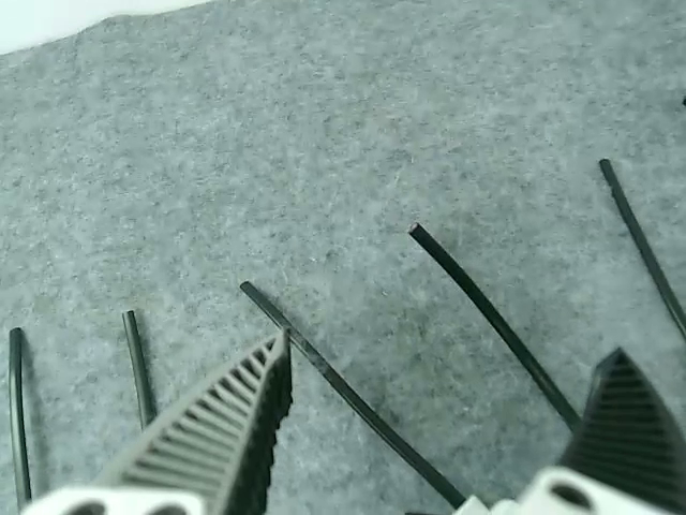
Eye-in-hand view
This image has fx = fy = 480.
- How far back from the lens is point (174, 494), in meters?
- About 0.074 meters from the camera.
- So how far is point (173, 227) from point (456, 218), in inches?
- ~5.2 inches
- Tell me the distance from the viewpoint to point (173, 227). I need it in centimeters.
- Approximately 23.1 centimeters.
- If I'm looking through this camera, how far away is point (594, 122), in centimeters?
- I'd estimate 21.8 centimeters.
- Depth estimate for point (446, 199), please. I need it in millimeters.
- Point (446, 199) sits about 216 millimeters away.
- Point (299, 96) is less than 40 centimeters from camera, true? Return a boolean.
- True
